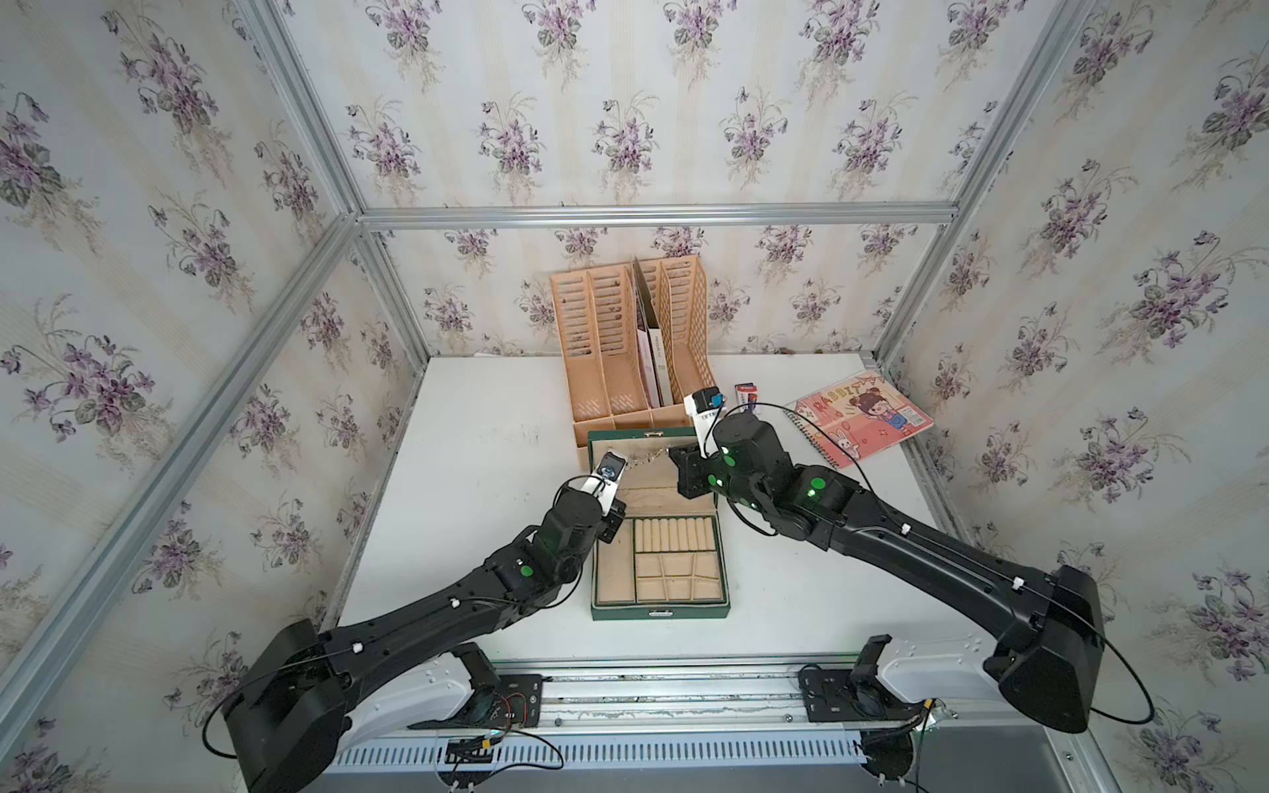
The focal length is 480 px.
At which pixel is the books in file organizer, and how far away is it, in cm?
(655, 340), 86.8 cm
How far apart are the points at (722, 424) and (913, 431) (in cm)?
71.0
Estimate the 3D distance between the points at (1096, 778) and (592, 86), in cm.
131.9
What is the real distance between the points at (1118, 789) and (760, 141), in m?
1.146
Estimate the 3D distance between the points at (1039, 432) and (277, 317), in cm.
125.7
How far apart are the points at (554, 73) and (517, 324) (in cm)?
55.0
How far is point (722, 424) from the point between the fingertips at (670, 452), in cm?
18.8
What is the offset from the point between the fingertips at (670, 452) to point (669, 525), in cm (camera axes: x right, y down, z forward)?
0.6, 14.6, 12.7
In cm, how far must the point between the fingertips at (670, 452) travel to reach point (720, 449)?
19.8
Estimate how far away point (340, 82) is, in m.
0.796
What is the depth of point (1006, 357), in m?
0.895
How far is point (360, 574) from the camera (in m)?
0.894
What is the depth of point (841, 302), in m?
1.167
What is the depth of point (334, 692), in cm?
40.6
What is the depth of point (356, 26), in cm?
74.0
